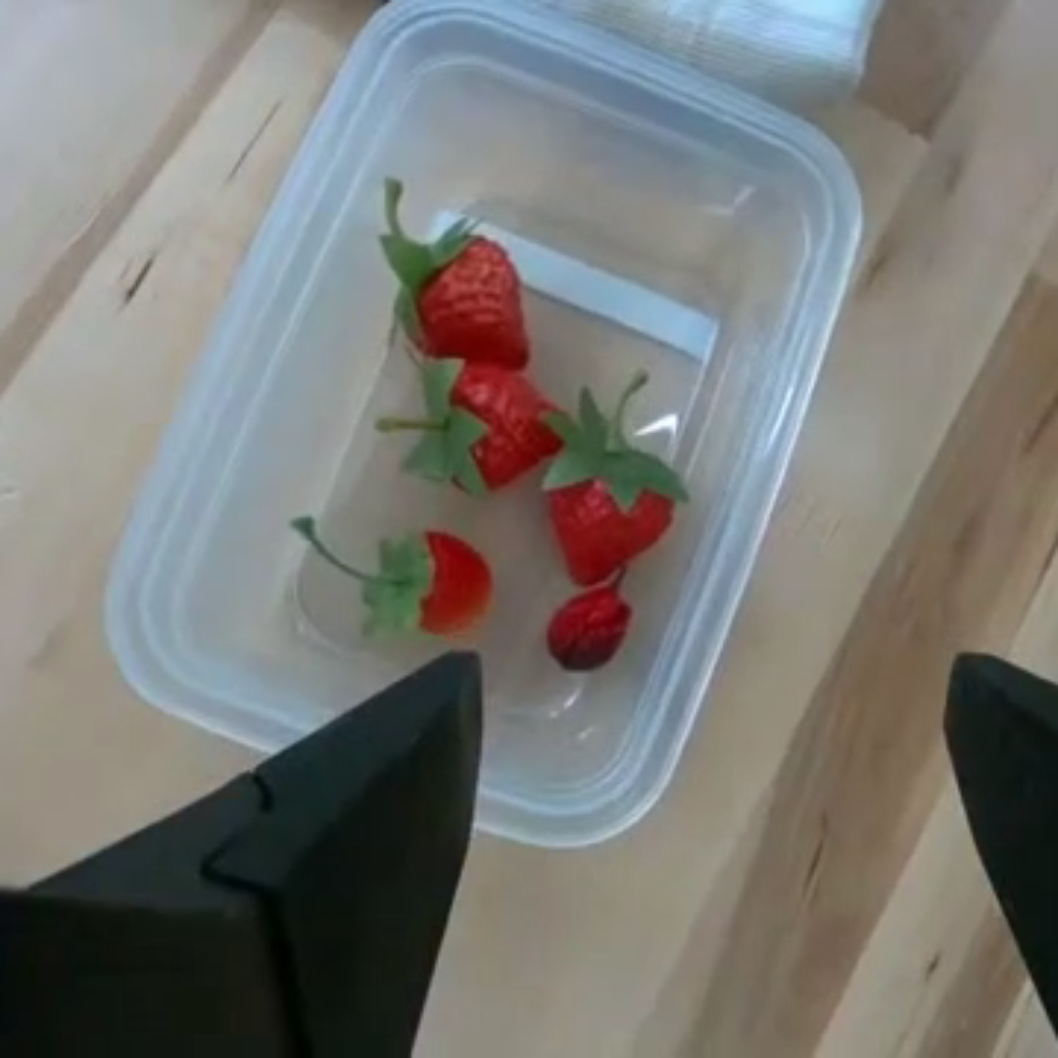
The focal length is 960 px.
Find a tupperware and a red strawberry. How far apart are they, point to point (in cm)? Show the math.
Tupperware: pixel (662, 195), depth ≈ 27.2 cm
Red strawberry: pixel (459, 289), depth ≈ 22.9 cm
Offset in the image plane ≈ 6.3 cm
Depth offset = 27.2 - 22.9 = 4.3 cm
Straight-line distance = sqrt(offset in the image plane^2 + depth offset^2) = sqrt(6.3^2 + 4.3^2) = 7.6 cm
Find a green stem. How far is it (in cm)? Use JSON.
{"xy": [304, 524], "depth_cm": 24.7}
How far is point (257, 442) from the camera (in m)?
0.21
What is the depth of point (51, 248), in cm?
24.9
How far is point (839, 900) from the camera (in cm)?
25.3
